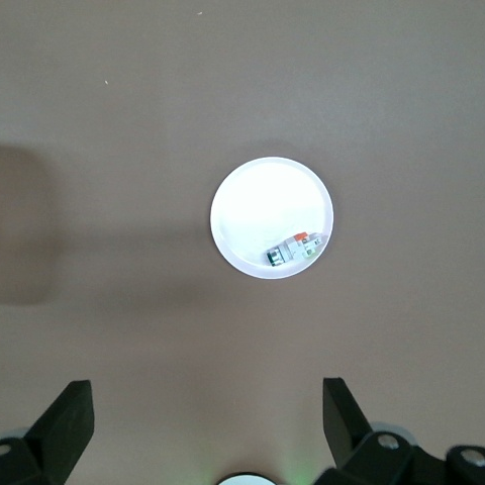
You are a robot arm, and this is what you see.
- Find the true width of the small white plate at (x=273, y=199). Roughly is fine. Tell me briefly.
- Something like 19 cm.
